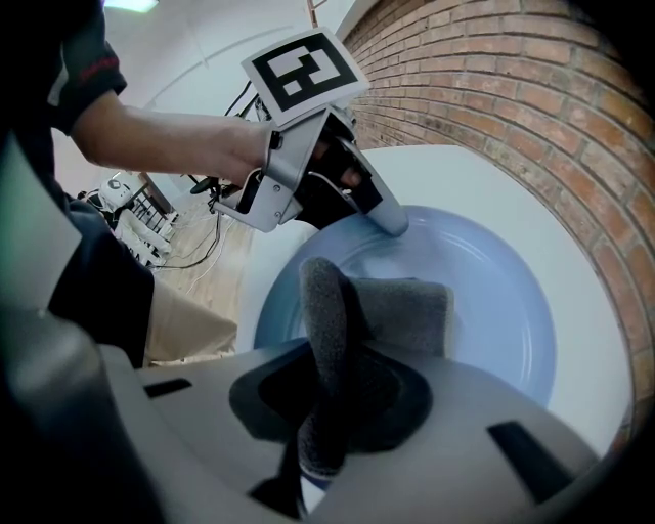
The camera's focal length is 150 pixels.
Q: How far is point 273,140 located from the dark grey cloth at 405,312?
A: 14.8 centimeters
Q: Does the dark grey cloth at 405,312 or point 428,216 sit farther from the camera?
A: Point 428,216
Q: If I'm looking through this camera, how far away is point 249,134?
A: 8.9 centimeters
Q: If I drew a straight line from point 273,219 to point 314,241, how long would it be?
A: 4.2 centimeters
